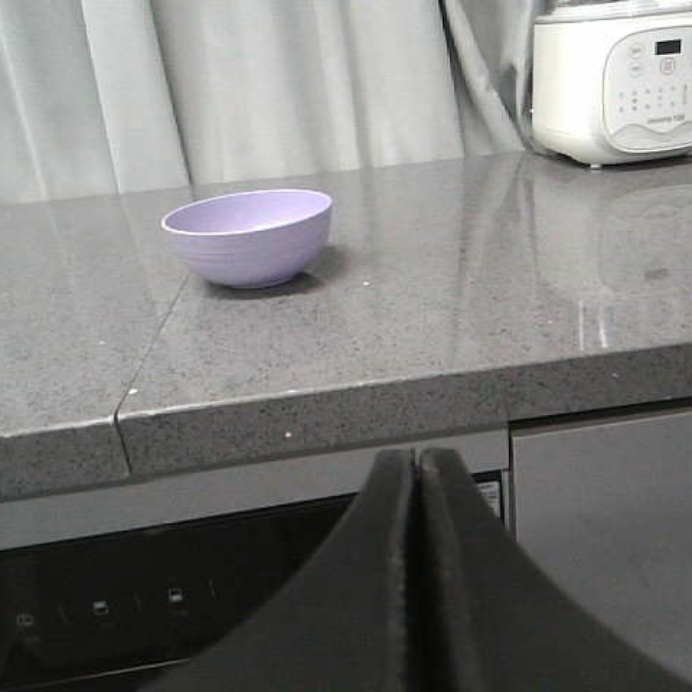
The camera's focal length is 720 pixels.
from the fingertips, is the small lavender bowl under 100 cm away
Yes.
